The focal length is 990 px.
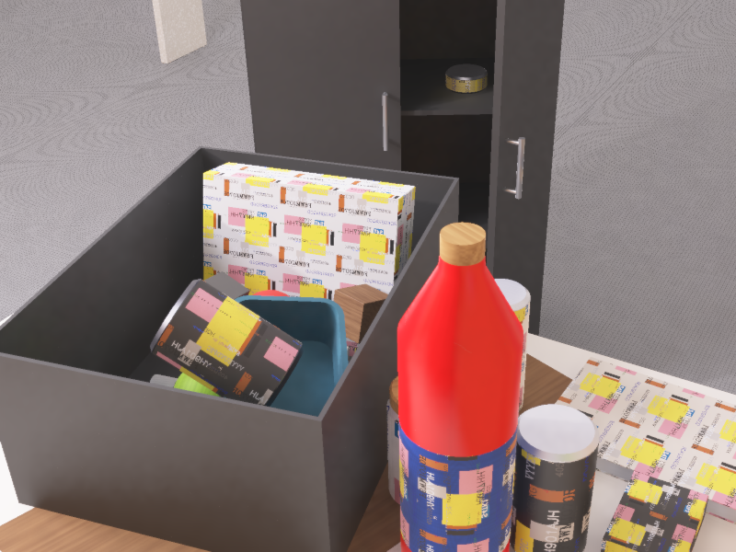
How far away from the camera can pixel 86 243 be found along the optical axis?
2.808 meters

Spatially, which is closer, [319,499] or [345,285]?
[319,499]

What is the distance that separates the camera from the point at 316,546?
78.7 centimetres

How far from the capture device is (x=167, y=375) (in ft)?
3.395

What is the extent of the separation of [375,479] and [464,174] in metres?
1.538

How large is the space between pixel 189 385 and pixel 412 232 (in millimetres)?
311

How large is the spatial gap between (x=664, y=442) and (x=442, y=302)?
35.9 cm

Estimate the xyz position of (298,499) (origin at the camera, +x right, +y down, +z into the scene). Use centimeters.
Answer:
(-5.3, 17.2, 76.4)

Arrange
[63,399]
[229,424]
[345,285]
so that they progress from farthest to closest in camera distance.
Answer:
[345,285] → [63,399] → [229,424]

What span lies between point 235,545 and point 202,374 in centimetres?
14.3

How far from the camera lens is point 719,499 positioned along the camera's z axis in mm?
846

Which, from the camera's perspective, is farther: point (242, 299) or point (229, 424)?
point (242, 299)

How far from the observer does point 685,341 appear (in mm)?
2335

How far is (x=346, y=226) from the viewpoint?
0.989m

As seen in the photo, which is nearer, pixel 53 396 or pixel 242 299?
pixel 53 396

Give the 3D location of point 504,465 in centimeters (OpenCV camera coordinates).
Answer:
(9.9, 13.8, 72.3)

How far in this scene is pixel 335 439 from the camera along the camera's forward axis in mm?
752

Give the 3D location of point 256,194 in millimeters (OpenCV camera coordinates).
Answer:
(-114, -83, 1011)

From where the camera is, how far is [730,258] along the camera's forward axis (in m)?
2.639

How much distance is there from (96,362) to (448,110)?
3.770ft

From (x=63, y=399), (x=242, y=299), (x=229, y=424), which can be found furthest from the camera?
(x=242, y=299)

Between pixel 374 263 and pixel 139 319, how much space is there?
10.11 inches

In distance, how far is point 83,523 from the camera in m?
0.866
